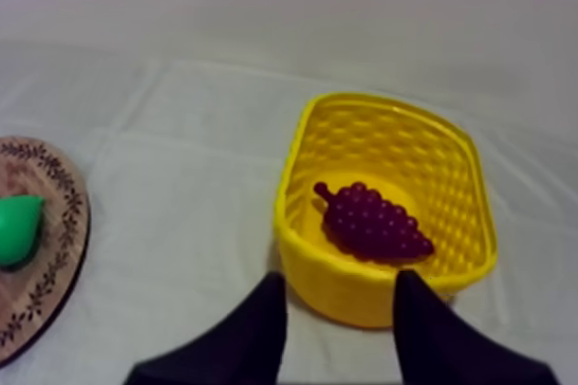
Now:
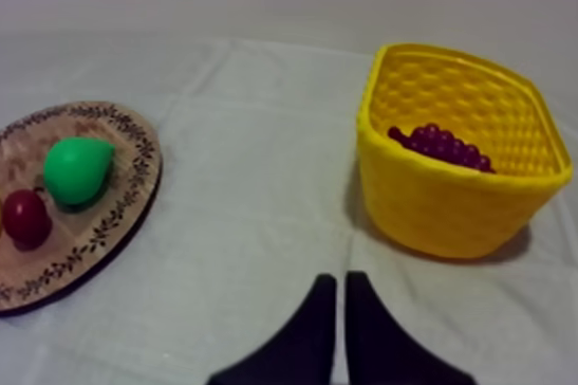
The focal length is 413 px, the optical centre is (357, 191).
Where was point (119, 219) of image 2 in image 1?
[52, 285]
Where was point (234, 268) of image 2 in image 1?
[161, 338]
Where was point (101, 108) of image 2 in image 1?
[31, 146]
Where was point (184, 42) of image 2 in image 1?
[118, 60]
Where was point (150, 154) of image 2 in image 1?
[78, 209]
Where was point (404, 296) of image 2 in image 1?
[322, 368]
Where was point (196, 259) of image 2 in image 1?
[126, 328]
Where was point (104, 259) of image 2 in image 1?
[41, 328]
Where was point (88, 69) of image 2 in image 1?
[21, 91]
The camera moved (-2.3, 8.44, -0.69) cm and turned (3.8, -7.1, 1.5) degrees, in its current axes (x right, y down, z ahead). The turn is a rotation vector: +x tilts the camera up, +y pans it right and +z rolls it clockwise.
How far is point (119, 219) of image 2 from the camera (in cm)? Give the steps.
In image 1: (52, 285)
Lens distortion: too large to triangulate
Estimated depth ≈ 31.4 cm
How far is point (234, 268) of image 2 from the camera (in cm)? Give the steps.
In image 1: (161, 338)
Lens distortion: too large to triangulate
Estimated depth ≈ 31.2 cm
